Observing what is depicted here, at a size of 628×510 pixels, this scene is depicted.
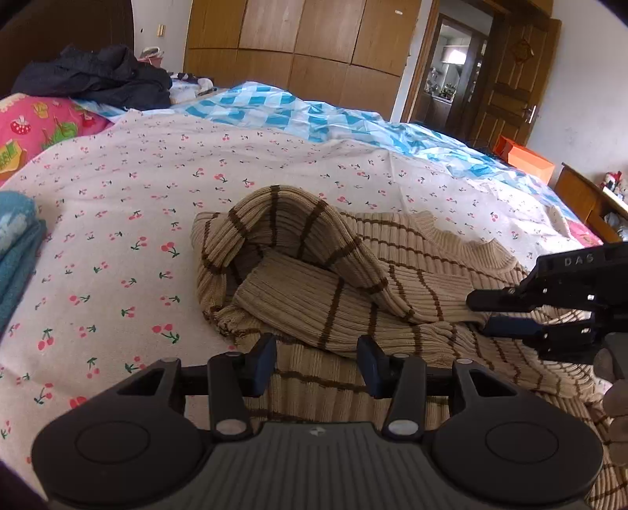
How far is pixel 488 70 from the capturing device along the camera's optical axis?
211.8cm

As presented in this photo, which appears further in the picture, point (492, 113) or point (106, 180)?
point (492, 113)

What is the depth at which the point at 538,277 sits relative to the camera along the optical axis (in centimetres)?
14.4

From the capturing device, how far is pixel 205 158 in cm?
35.9

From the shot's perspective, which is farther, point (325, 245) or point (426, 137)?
point (426, 137)

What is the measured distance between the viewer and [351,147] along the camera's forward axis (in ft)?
1.752

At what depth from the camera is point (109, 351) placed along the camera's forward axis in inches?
5.54

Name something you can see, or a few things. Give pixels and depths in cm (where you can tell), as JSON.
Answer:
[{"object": "dark jacket", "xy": [98, 77]}, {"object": "white sheet", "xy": [157, 188], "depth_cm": 28.8}, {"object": "pink patterned pillow", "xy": [43, 126]}, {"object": "blue-and-white chequered cover", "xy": [298, 114], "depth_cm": 72.4}, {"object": "open door", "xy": [514, 90], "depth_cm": 184.3}, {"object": "folded teal towel", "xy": [18, 255]}]

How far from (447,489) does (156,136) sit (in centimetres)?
55.7

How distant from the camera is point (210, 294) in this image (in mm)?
181

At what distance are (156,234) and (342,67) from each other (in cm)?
215.8

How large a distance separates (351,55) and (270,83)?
0.641m

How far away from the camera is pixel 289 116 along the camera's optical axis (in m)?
0.711

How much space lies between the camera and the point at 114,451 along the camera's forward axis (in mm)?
43

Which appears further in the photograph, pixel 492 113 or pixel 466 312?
pixel 492 113

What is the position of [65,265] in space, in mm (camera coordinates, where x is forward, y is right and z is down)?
(179, -210, -5)

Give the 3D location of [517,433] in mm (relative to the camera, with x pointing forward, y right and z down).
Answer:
(48, 47, 38)

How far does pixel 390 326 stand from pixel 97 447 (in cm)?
18.5
